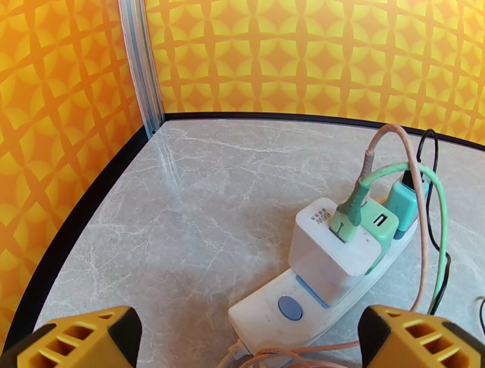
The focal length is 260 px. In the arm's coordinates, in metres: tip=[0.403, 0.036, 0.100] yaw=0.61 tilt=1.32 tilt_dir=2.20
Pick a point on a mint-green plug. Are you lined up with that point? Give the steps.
Mint-green plug: pixel (345, 220)
Going straight down, the gripper lands at: (255, 351)
Gap right in the picture ≈ 0.049 m
Gap up in the picture ≈ 0.045 m
Picture right, in the arm's axes = (cos(yaw), sin(yaw)) = (cos(0.61), sin(0.61)) = (0.820, 0.573)
Picture up, in the arm's axes = (-sin(yaw), cos(yaw)) = (-0.573, 0.820)
Move = gap right × picture right + gap up × picture up = 0.049 × (0.820, 0.573) + 0.045 × (-0.573, 0.820) = (0.014, 0.065) m
New position = tip + move = (0.403, 0.036) + (0.014, 0.065) = (0.417, 0.101) m
Length of the move = √(0.014² + 0.065²) = 0.066 m
Lined up (within 0.02 m)? 0.066 ≥ 0.02, so no
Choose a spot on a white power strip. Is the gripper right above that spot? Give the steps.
White power strip: pixel (256, 318)
Going straight down, the gripper lands at: (255, 351)
Gap right in the picture ≈ 0.002 m
Gap up in the picture ≈ 0.022 m
Picture right, in the arm's axes = (cos(yaw), sin(yaw)) = (cos(0.61), sin(0.61)) = (0.820, 0.573)
Picture up, in the arm's axes = (-sin(yaw), cos(yaw)) = (-0.573, 0.820)
Move = gap right × picture right + gap up × picture up = 0.002 × (0.820, 0.573) + 0.022 × (-0.573, 0.820) = (-0.011, 0.019) m
New position = tip + move = (0.403, 0.036) + (-0.011, 0.019) = (0.392, 0.055) m
Length of the move = √((-0.011)² + 0.019²) = 0.022 m
Lined up (within 0.02 m)? 0.022 ≥ 0.02, so no
